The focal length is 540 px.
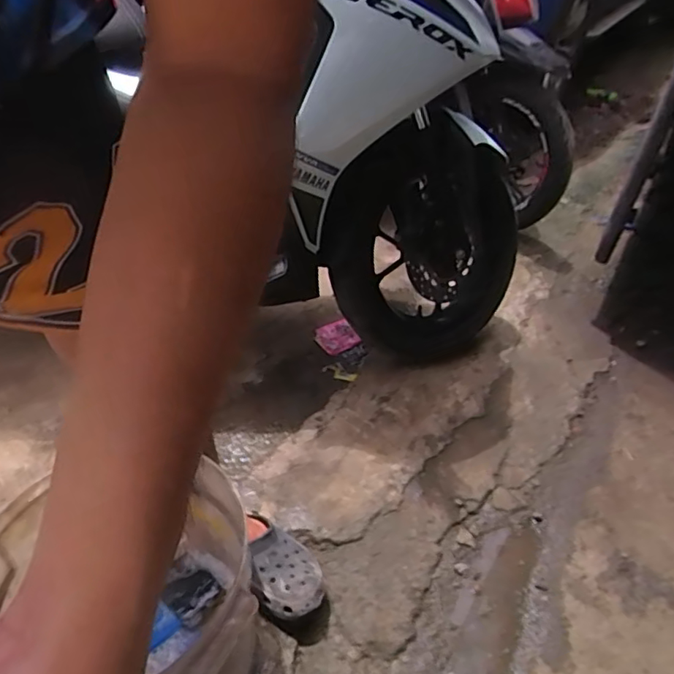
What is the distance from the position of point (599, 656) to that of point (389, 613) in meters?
0.328

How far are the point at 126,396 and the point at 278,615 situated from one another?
718 mm

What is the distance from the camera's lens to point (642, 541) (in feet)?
3.138

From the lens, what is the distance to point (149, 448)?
0.654 ft

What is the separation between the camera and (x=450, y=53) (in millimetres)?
867

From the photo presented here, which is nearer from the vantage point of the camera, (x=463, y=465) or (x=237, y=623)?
(x=237, y=623)

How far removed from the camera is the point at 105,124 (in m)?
0.460

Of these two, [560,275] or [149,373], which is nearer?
[149,373]

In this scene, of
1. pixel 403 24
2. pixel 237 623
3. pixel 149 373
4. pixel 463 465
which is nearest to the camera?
pixel 149 373

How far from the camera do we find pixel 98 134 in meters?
0.454

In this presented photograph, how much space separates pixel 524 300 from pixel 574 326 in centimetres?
15.5

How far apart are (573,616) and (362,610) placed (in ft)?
1.142

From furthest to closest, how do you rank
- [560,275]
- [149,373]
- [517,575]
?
[560,275], [517,575], [149,373]

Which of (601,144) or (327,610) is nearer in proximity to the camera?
(327,610)

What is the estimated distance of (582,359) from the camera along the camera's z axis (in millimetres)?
1299

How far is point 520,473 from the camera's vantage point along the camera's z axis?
1083 millimetres

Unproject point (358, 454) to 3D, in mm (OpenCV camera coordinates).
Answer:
(43, 235, 1072)

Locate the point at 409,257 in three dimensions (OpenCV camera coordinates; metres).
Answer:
(0.154, -0.168, 1.137)

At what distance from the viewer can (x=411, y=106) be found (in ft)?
3.143

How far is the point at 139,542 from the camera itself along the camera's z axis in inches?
7.42

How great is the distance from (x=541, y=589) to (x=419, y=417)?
399mm

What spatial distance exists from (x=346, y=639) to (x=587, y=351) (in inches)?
35.78

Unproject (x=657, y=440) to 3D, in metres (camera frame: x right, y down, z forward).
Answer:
(0.661, 0.213, 1.105)
